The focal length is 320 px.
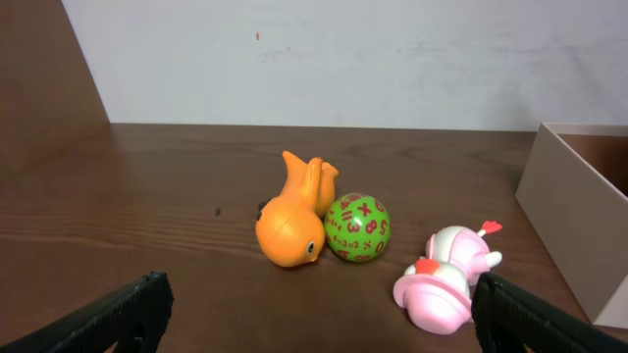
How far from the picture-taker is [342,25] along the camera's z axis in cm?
53.8

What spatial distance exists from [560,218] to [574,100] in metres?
0.363

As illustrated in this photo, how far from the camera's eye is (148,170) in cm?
51.3

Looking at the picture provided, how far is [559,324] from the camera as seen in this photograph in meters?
0.064

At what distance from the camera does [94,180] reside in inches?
19.33

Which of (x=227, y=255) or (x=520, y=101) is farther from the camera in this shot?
(x=520, y=101)

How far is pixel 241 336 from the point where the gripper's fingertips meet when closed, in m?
0.203

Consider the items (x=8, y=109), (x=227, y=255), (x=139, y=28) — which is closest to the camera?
(x=227, y=255)

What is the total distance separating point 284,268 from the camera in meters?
0.324

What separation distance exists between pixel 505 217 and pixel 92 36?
0.782 m

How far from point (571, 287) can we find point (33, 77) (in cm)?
81.6

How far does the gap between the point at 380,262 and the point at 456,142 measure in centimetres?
32.7

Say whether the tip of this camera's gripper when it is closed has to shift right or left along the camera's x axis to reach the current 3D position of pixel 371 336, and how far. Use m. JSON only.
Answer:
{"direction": "right", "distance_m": 0.045}

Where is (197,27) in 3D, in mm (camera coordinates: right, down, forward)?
(-218, -273, 579)

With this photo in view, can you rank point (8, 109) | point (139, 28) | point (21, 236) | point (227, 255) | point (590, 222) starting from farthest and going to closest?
1. point (139, 28)
2. point (8, 109)
3. point (21, 236)
4. point (227, 255)
5. point (590, 222)

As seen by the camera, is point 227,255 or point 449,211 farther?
point 449,211

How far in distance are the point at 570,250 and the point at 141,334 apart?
1.115 ft

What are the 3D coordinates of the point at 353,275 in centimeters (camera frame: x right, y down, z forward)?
(3.6, 9.7, 31.4)

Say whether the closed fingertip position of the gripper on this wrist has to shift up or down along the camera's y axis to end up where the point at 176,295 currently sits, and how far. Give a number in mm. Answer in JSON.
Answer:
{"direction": "down", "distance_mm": 78}

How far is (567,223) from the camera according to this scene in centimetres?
28.8

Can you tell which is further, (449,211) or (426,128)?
(426,128)

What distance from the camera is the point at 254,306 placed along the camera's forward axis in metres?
0.286

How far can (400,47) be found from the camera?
541mm

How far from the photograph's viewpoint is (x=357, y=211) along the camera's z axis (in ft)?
0.977

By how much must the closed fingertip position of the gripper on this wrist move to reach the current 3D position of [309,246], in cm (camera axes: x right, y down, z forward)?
(-0.6, 3.2, 20.5)

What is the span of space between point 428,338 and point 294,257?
0.130 meters

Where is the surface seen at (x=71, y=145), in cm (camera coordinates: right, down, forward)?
(-47.5, -6.1, 61.0)
